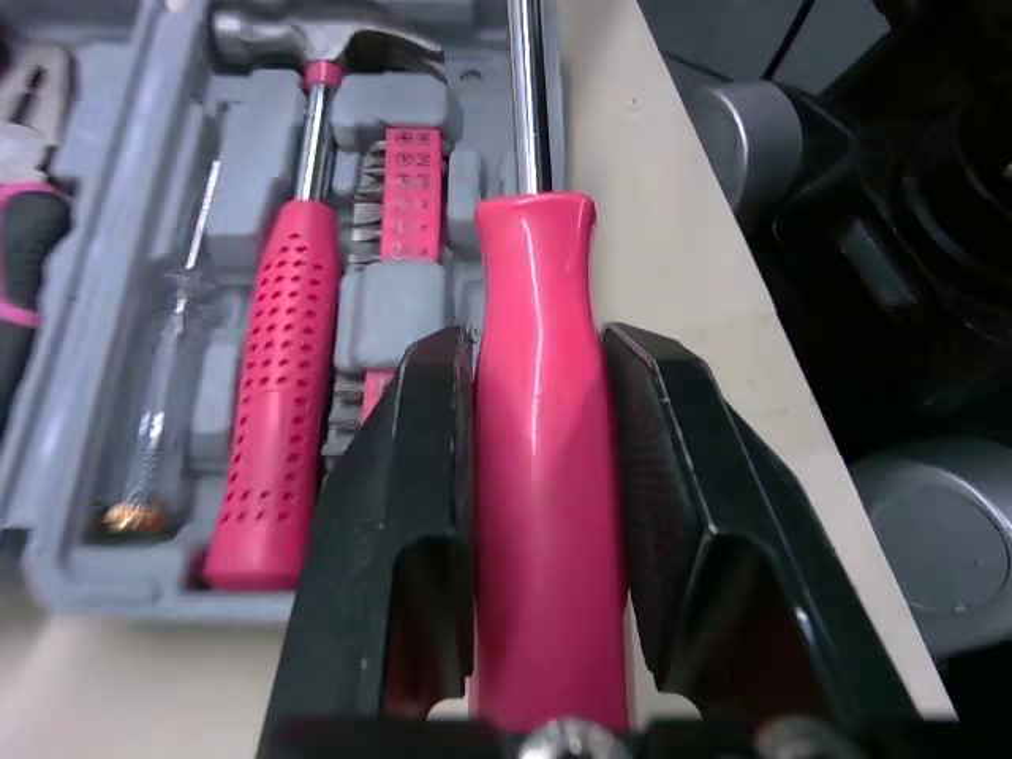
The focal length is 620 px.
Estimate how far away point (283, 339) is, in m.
0.15
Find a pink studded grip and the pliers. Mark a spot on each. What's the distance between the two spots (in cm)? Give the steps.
Pink studded grip: at (261, 528), depth ≈ 13.7 cm
Pliers: at (37, 79), depth ≈ 19.3 cm
Offset in the image plane ≈ 15.8 cm
Depth offset = 19.3 - 13.7 = 5.6 cm
Straight-line distance = √(offset in the image plane² + depth offset²) = √(15.8² + 5.6²) = 16.8 cm
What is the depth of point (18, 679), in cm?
14.2
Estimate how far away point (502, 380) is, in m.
0.09
